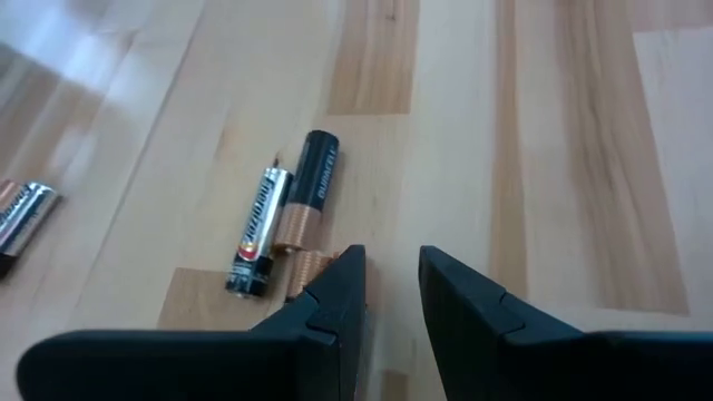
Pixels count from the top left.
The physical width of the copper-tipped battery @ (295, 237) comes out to 13 mm.
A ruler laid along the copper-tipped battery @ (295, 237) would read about 48 mm.
